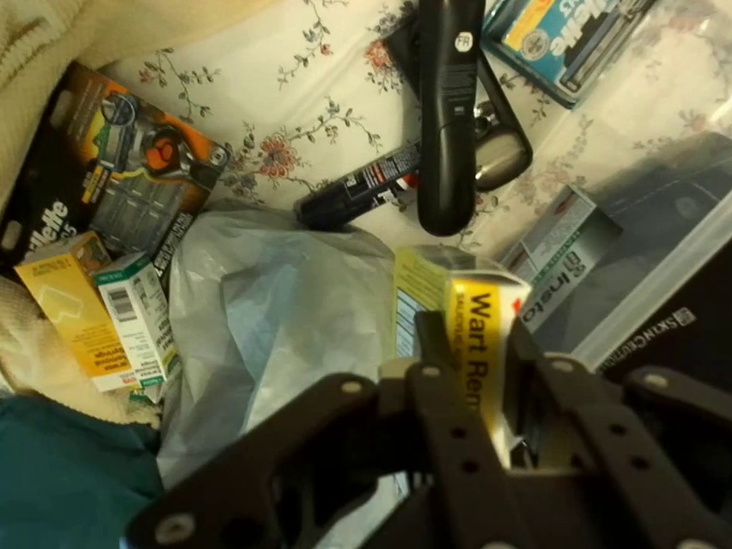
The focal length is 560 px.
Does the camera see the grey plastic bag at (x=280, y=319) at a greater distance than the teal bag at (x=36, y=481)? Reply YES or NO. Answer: NO
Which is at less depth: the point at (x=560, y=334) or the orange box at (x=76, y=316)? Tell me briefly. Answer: the point at (x=560, y=334)
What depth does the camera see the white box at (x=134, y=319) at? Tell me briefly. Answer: About 17.5 in.
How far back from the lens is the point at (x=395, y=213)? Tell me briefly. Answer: Depth: 19.3 in.
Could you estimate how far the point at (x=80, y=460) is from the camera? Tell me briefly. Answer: Approximately 18.6 in.
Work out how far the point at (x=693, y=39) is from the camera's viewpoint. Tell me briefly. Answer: About 17.2 in from the camera.
